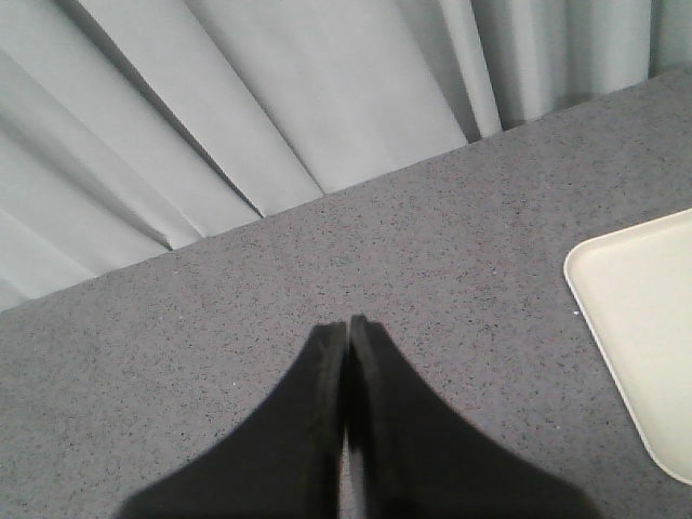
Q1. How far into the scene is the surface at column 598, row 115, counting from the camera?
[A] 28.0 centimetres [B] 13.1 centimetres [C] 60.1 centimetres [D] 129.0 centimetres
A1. [C] 60.1 centimetres

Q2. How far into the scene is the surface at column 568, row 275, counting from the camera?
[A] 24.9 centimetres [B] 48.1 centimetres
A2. [B] 48.1 centimetres

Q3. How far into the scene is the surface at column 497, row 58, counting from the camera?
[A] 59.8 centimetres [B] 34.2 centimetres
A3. [A] 59.8 centimetres

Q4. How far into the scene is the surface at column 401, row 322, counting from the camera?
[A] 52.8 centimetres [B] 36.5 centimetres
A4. [A] 52.8 centimetres

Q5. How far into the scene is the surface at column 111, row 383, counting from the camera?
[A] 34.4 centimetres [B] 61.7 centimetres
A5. [B] 61.7 centimetres

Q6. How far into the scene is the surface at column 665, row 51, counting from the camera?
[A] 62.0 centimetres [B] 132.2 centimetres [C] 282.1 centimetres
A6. [A] 62.0 centimetres

